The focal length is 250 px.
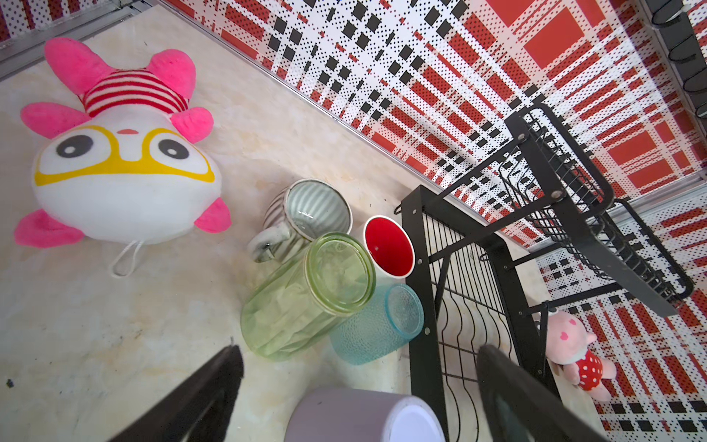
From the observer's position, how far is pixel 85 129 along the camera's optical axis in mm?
191

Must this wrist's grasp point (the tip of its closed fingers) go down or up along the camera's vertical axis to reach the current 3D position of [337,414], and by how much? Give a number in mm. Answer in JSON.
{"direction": "down", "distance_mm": 95}

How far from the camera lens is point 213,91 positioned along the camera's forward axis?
0.375m

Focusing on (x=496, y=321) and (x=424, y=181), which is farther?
(x=424, y=181)

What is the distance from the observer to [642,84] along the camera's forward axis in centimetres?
48.6

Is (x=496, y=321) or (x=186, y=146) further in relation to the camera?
(x=496, y=321)

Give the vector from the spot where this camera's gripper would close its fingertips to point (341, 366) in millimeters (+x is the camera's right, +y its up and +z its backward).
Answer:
(-18, -112, -197)

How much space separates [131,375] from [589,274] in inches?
41.01

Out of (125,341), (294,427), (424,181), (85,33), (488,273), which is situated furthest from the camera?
(424,181)

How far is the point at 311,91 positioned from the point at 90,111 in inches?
15.72

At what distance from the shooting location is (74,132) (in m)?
0.187

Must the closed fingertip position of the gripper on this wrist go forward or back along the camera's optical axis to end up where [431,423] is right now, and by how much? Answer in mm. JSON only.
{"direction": "forward", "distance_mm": 82}

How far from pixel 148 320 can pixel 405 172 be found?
0.522m

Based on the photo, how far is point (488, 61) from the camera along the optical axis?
48.3 cm

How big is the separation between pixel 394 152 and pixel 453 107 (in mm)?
168

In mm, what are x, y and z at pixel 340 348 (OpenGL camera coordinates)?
(-20, -142, -290)

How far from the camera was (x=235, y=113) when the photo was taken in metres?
0.381

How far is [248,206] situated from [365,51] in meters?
0.371

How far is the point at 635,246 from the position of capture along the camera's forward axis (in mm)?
683

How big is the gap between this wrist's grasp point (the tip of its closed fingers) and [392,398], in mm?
115

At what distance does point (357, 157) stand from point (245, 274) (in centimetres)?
32.2

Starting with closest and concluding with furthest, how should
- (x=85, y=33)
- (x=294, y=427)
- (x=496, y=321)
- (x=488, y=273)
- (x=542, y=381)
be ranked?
(x=294, y=427)
(x=85, y=33)
(x=542, y=381)
(x=496, y=321)
(x=488, y=273)

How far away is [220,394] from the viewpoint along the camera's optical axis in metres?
0.083

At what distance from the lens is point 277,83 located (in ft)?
1.582

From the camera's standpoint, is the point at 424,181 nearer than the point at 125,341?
No

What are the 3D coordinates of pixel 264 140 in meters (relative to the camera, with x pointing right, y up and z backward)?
(-0.145, 0.115, -0.388)

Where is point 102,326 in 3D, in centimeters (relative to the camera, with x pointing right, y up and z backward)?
(-20.2, -8.0, -19.6)
